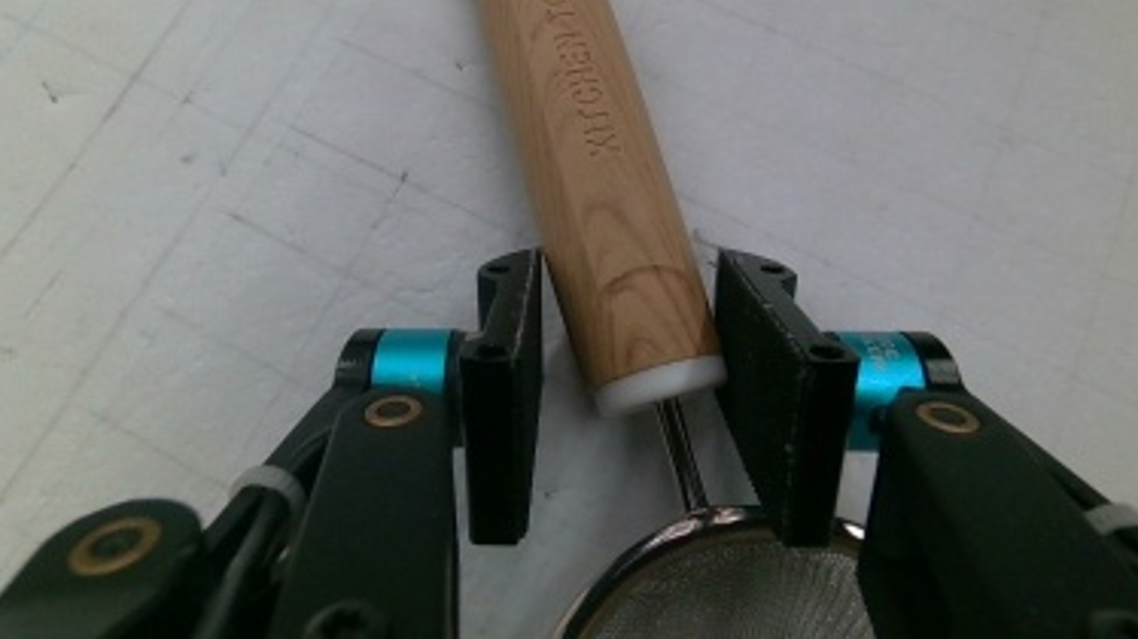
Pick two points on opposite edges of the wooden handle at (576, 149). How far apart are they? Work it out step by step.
True size ≈ 2.1 cm
Opposite edges: (525, 165), (654, 127)
Size in the image = √((654 − 525)² + (165 − 127)²) = 134 px
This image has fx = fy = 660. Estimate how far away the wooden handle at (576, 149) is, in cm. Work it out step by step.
Depth = focal length × true size / size in the image = 660 × 2.1 / 134 = 10.3 cm
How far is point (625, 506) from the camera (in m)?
0.107
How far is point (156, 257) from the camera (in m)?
0.117
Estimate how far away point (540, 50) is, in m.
0.107
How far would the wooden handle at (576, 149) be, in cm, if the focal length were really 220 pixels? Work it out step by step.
Depth = focal length × true size / size in the image = 220 × 2.1 / 134 = 3.4 cm
